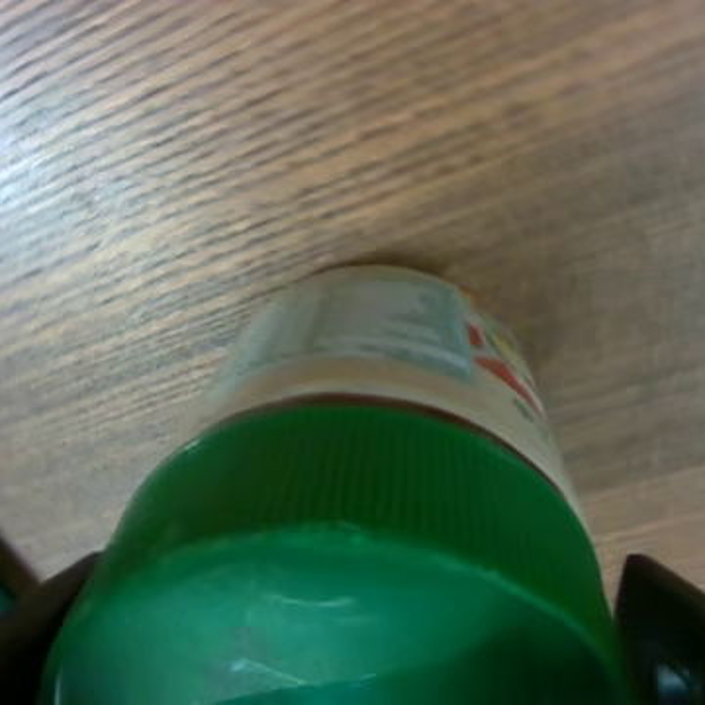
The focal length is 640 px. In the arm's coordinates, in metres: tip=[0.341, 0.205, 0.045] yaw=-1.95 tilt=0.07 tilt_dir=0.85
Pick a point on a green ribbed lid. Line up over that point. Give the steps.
Green ribbed lid: at (347, 564)
Where the gripper would land: (385, 408)
Gap right in the image: about -0.001 m
Gap up in the image: about 0.027 m (as if seen from straight overhead; perspective puts the point's pixel below the landing spot)
Image right, in the arm's axes = (cos(yaw), sin(yaw)) = (cos(-1.95), sin(-1.95)) = (-0.370, -0.929)
Image up, in the arm's axes = (-sin(yaw), cos(yaw)) = (0.929, -0.370)
Move = gap right * image right + gap up * image up = -0.001 * (-0.370, -0.929) + 0.027 * (0.929, -0.370) = (0.025, -0.009) m
Goal = tip + move = (0.341, 0.205) + (0.025, -0.009) = (0.366, 0.196) m
Length of the move = sqrt(0.025^2 + (-0.009)^2) = 0.027 m
Lined up before moving (within 0.02 m)? 0.027 >= 0.02, so no
